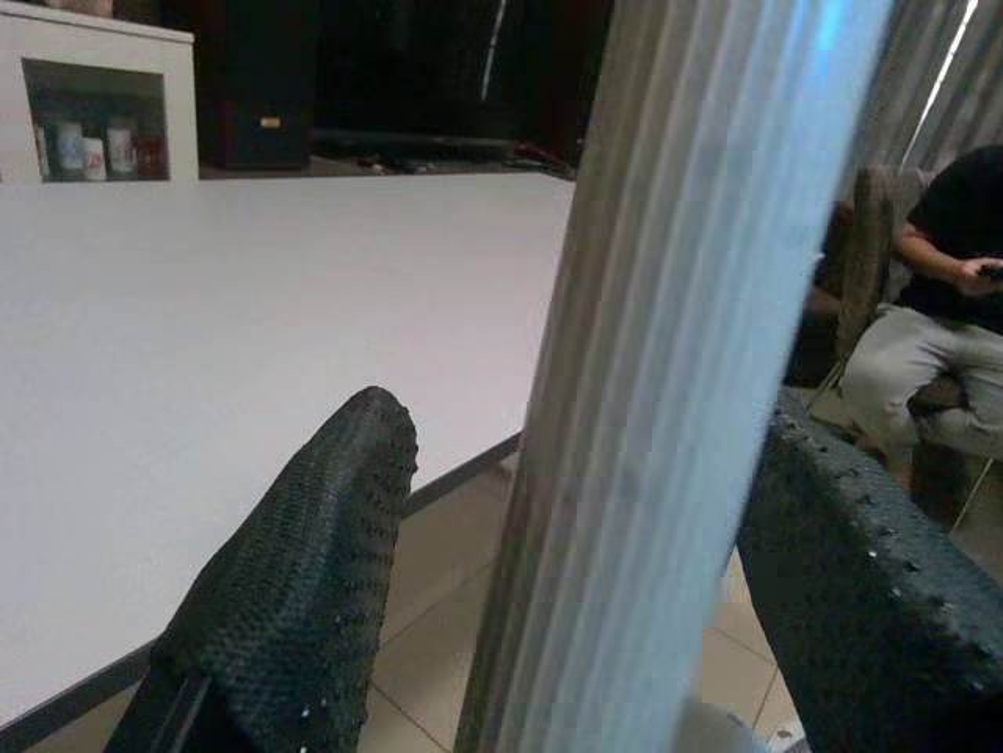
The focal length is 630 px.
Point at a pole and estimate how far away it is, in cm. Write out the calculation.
Pixel: (676, 392)
Endpoints: (541, 347), (775, 398)
Span in the image = √((775 − 541)² + (398 − 347)²) = 239 px
Actual span ≈ 2.6 cm
Depth = focal length × actual span / span in the image = 630 × 2.6 / 239 = 6.9 cm
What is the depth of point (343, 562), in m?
0.068
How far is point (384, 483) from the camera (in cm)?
8.4
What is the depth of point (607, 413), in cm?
6.6
